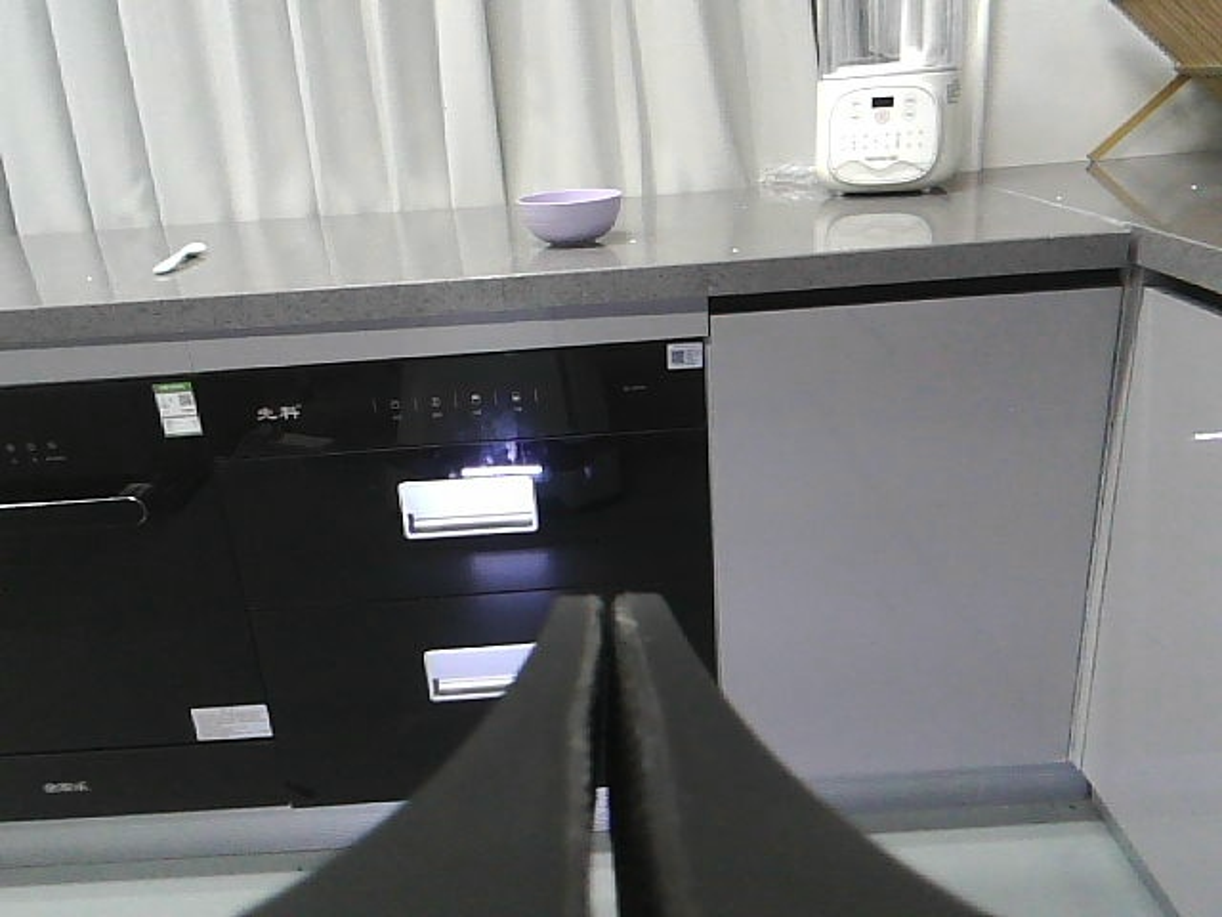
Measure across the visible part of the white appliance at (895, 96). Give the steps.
Physical span ≈ 19.2 cm
Opposite edges: (818, 96), (959, 96)
Span in pixels = 959 - 818 = 141 px
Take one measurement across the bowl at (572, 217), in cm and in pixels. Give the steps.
Physical span ≈ 11.5 cm
Opposite edges: (522, 217), (615, 217)
Span in pixels = 615 - 522 = 93 px
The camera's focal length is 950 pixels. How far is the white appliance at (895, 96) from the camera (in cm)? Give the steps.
Distance from the camera = focal length · physical span / span in pixels = 950 · 19.2 / 141 = 129.4 cm
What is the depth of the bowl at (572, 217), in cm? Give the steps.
Distance from the camera = focal length · physical span / span in pixels = 950 · 11.5 / 93 = 117.5 cm
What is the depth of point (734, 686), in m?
1.255
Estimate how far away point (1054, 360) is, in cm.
108.1
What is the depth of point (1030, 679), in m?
1.247
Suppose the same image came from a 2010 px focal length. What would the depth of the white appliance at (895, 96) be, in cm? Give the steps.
Distance from the camera = focal length · physical span / span in pixels = 2010 · 19.2 / 141 = 273.7 cm
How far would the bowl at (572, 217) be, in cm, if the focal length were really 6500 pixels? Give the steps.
Distance from the camera = focal length · physical span / span in pixels = 6500 · 11.5 / 93 = 803.8 cm
